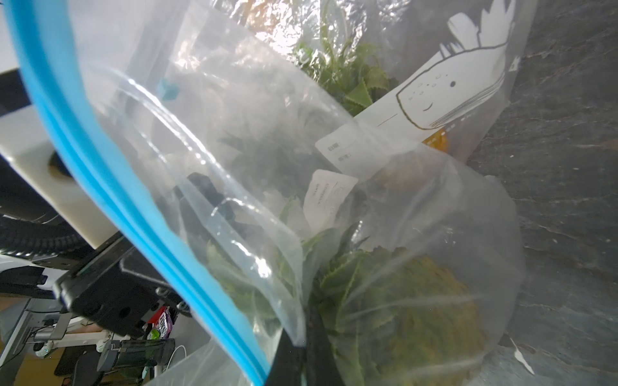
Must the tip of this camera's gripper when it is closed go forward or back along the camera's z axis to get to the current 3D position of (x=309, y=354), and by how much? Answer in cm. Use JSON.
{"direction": "back", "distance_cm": 2.8}

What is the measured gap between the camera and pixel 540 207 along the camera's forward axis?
20.7 cm

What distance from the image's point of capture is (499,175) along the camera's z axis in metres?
0.238

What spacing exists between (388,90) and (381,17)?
44mm

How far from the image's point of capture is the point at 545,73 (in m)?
0.240

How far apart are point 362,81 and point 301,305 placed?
6.22 inches

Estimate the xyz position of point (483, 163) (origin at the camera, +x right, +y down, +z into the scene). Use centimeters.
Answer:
(21.2, -3.1, 25.3)

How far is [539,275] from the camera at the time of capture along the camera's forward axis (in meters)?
0.193

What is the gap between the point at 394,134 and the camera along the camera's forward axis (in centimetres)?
19.1

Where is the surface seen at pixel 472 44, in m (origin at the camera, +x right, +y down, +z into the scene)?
(0.113, -0.091, 0.143)

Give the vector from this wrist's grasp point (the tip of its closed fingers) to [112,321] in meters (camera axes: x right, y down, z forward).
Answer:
(-0.114, 0.021, 0.033)

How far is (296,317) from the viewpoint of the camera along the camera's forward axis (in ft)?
0.267

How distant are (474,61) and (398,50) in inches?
2.11

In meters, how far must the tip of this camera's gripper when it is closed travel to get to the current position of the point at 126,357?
0.851

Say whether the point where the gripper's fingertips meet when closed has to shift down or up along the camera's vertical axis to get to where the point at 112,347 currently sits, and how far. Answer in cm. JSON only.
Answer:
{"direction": "down", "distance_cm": 36.1}

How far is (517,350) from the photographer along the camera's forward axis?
0.188 m

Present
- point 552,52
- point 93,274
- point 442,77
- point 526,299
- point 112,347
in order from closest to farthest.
point 93,274 < point 442,77 < point 526,299 < point 552,52 < point 112,347

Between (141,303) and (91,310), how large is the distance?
2.6 cm

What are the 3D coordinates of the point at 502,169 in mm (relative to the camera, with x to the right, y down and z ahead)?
(222, -23, 238)

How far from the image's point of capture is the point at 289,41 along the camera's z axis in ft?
0.530

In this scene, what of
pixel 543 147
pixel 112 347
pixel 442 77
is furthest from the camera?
pixel 112 347

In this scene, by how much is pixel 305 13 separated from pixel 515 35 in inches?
5.75

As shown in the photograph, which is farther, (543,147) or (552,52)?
(552,52)

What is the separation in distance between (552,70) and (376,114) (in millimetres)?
233

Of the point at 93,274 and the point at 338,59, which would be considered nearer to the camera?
the point at 93,274

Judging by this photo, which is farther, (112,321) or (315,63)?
(315,63)

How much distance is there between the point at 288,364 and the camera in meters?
0.062
